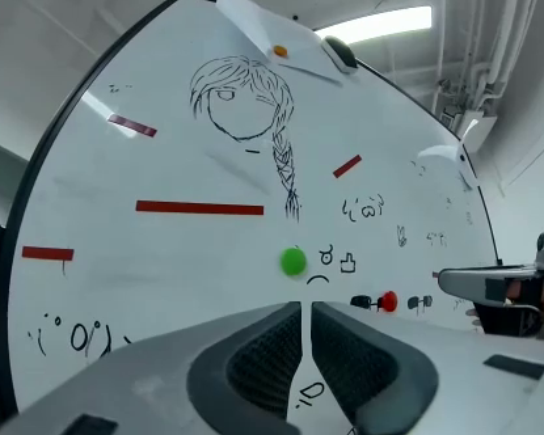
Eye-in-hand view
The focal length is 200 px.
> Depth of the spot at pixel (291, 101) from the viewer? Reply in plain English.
Its depth is about 29.0 cm.
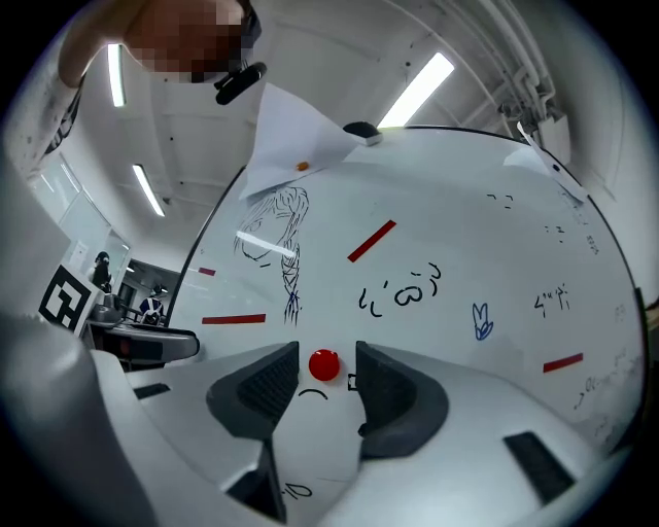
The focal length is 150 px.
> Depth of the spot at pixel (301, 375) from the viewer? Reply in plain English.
Its depth is about 13.7 cm.
